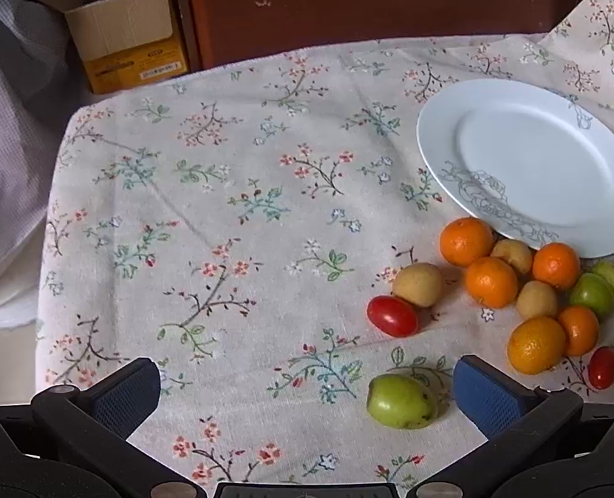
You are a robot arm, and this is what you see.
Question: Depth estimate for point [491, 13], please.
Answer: Point [491, 13] sits about 41.7cm away.

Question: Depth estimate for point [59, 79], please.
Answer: Point [59, 79] sits about 47.9cm away.

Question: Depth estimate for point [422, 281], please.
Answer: Point [422, 281] sits about 24.9cm away.

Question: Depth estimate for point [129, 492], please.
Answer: Point [129, 492] sits about 6.0cm away.

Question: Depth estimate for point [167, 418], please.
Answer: Point [167, 418] sits about 22.3cm away.

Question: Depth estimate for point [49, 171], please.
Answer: Point [49, 171] sits about 50.0cm away.

